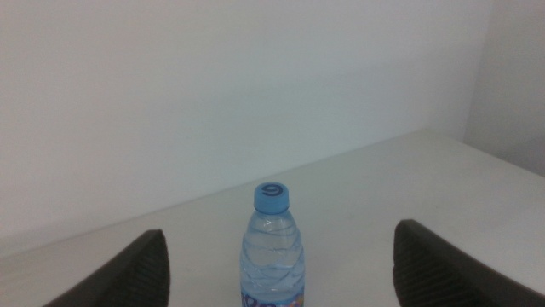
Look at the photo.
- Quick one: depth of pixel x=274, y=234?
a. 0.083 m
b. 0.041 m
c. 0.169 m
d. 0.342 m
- d. 0.342 m
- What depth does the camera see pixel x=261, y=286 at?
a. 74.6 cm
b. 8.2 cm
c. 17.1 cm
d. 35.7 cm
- d. 35.7 cm
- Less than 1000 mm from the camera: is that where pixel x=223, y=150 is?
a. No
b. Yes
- b. Yes
